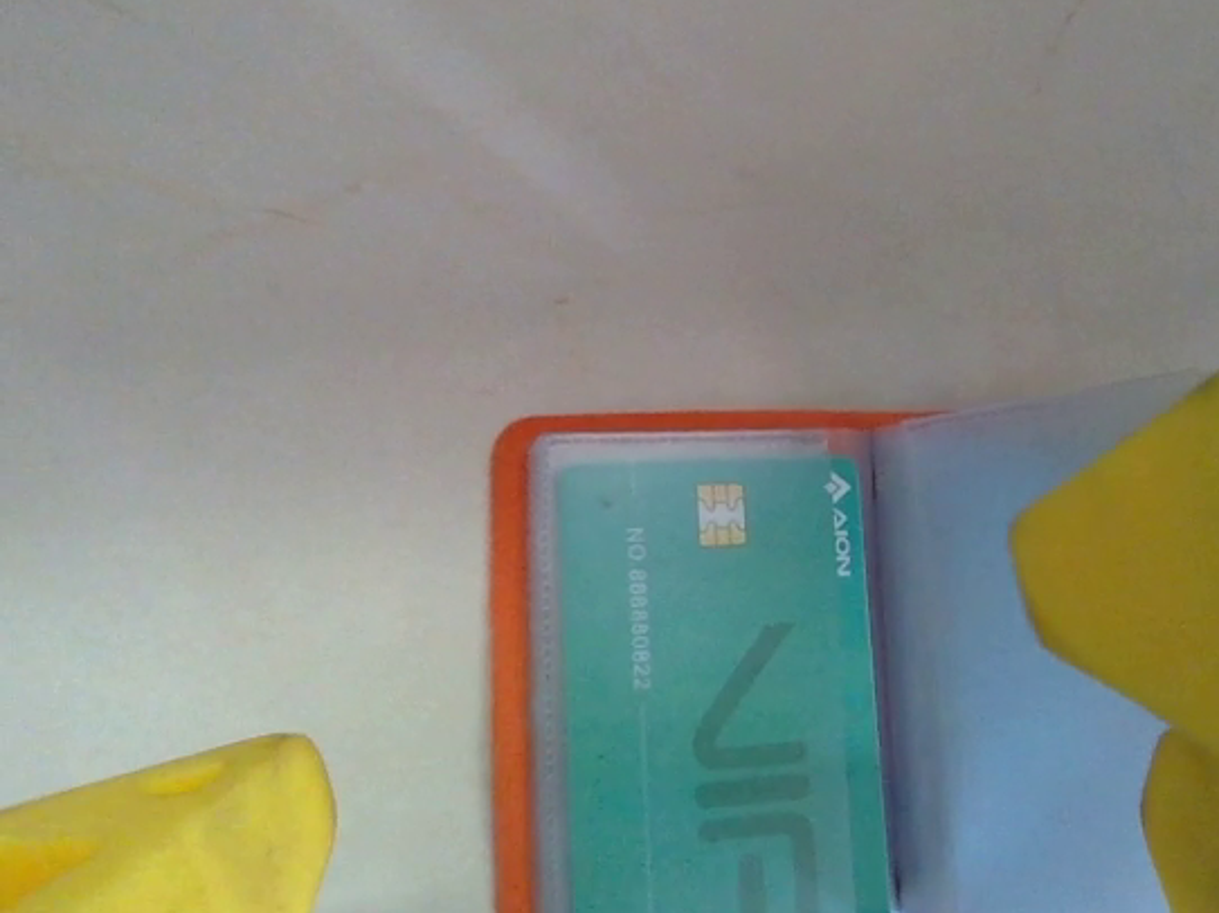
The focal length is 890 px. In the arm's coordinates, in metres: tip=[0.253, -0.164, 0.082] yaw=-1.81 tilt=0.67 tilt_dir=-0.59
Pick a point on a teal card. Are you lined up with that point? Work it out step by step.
Teal card: at (727, 853)
Going straight down, the gripper lands at: (642, 711)
Error right in the image ≈ 0.015 m
Error up in the image ≈ -0.024 m
Image right, in the arm's axes = (cos(yaw), sin(yaw)) = (cos(-1.81), sin(-1.81)) = (-0.237, -0.972)
Image up, in the arm's axes = (-sin(yaw), cos(yaw)) = (0.972, -0.237)
Move = error right × image right + error up × image up = 0.015 × (-0.237, -0.972) + (-0.024) × (0.972, -0.237) = (-0.027, -0.009) m
Target = tip + move = (0.253, -0.164) + (-0.027, -0.009) = (0.226, -0.173) m
Length of the move = √((-0.027)² + (-0.009)²) = 0.028 m
Lined up (within 0.02 m)? 0.028 ≥ 0.02, so no
